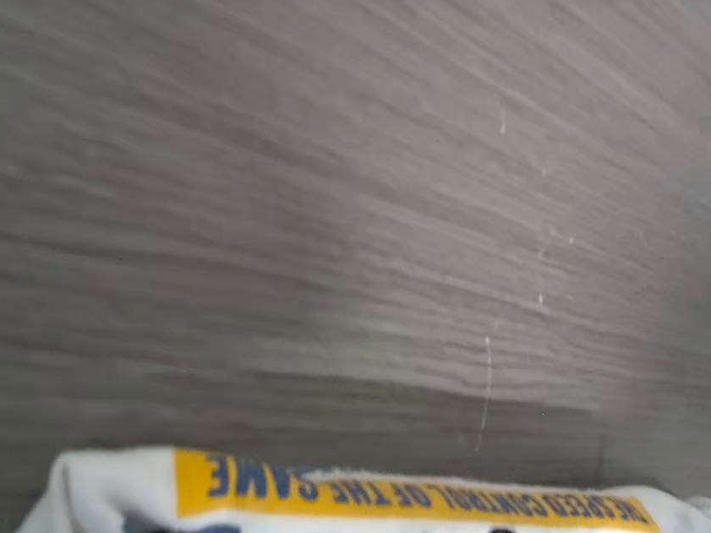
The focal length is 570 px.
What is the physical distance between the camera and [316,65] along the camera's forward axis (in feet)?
0.393

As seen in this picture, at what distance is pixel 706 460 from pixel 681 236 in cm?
9.3

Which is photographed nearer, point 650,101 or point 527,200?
point 527,200

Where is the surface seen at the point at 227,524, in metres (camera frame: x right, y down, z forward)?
(-0.022, 0.041, 0.096)

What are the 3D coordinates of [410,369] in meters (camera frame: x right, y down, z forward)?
(0.013, 0.024, 0.142)

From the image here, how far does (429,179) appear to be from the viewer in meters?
0.142

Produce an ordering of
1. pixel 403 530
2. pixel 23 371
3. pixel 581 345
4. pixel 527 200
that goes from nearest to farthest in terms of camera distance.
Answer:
pixel 23 371
pixel 403 530
pixel 527 200
pixel 581 345

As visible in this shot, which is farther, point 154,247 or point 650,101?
point 650,101

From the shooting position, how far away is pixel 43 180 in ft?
0.292

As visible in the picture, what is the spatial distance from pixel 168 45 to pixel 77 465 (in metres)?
0.069

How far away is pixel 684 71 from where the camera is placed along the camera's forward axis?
0.723 ft

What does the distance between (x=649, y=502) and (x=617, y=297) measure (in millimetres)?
61

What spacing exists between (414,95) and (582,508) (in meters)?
0.107

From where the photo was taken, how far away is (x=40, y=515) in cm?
8.9

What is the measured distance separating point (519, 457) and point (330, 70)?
0.117 metres

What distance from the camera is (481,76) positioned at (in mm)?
152

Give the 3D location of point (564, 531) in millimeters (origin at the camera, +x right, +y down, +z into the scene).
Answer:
(49, 59, 141)

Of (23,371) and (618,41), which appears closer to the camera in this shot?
(23,371)

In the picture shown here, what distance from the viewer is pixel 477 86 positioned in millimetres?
151

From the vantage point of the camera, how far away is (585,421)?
191 millimetres

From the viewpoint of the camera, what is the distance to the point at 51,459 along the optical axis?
0.093 meters

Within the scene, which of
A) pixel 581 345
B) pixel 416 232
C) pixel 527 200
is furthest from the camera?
pixel 581 345

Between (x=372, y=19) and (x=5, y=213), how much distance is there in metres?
0.085
